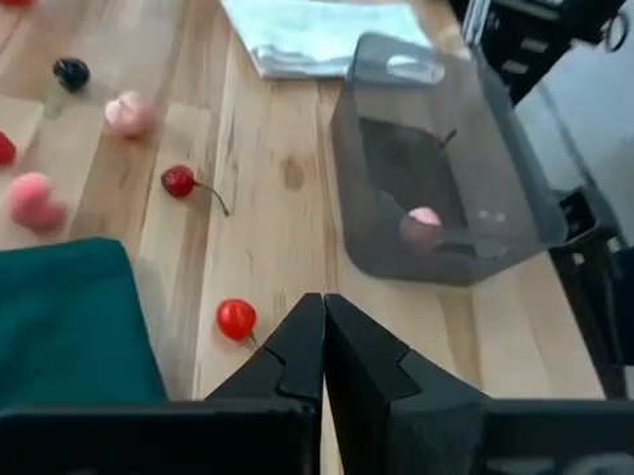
Measured in 3D, the distance from the red cherry at (237, 318) to the spot at (164, 256) is 69 millimetres.
The camera sees the spot at (510, 325) at a depth of 354 millimetres.
Measured from the camera, the farther of the spot at (580, 281) and the spot at (132, 352) is the spot at (580, 281).
Going straight from the spot at (510, 325) to the spot at (592, 318) covers 92 millimetres.
By my estimate, the spot at (592, 318) is 388 millimetres from the camera.
Relative to the camera, the spot at (575, 82) is deeper than the spot at (555, 243) by 2763 millimetres.
